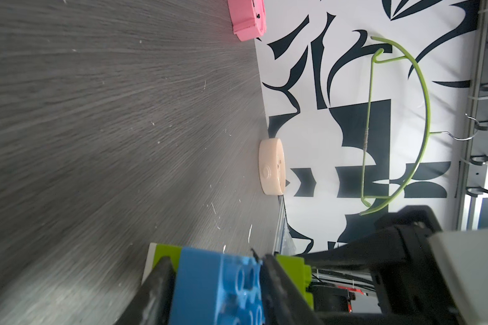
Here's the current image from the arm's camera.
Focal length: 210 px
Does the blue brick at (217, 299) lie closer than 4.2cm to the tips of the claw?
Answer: yes
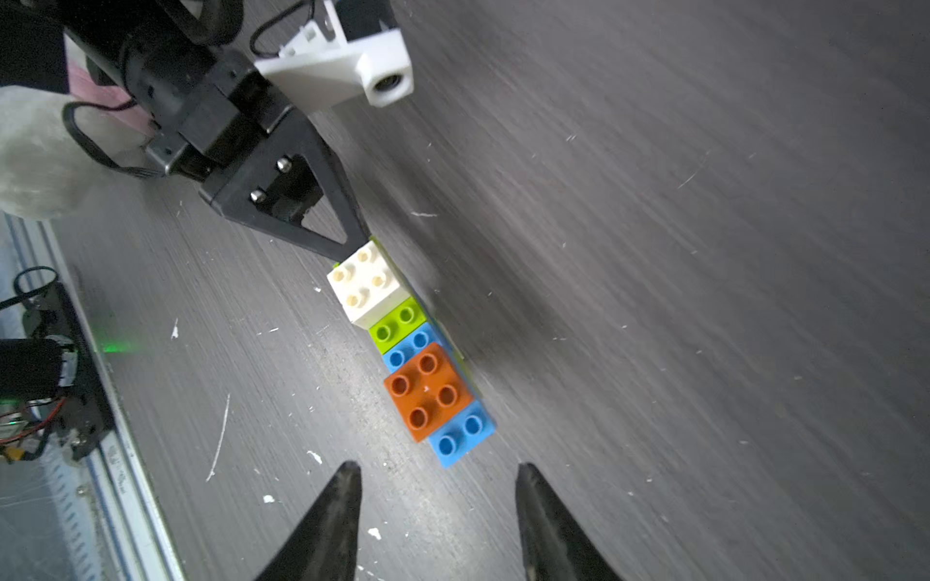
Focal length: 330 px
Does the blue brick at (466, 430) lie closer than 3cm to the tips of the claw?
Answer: no
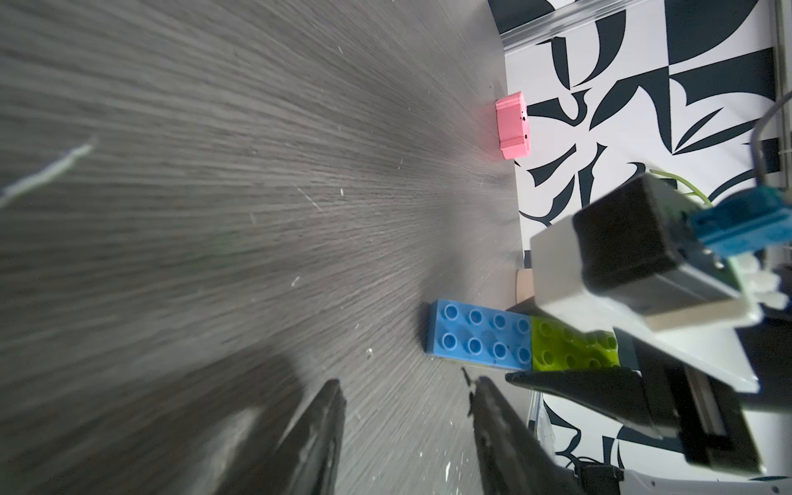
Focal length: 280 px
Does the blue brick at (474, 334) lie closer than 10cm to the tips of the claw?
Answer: yes
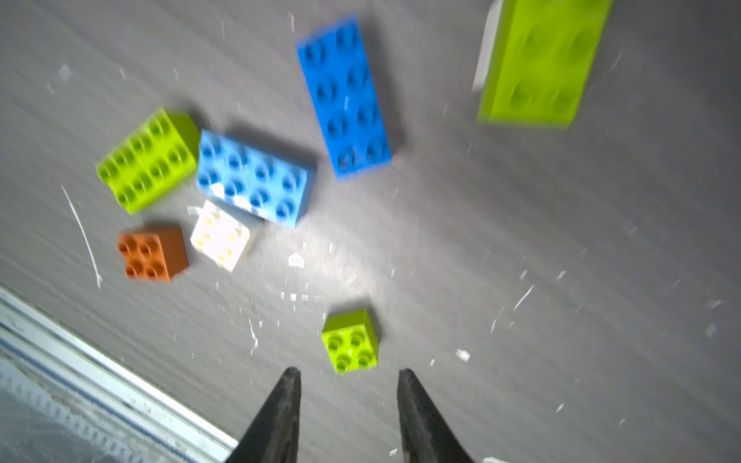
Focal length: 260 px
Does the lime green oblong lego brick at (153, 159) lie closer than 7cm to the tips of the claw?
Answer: no
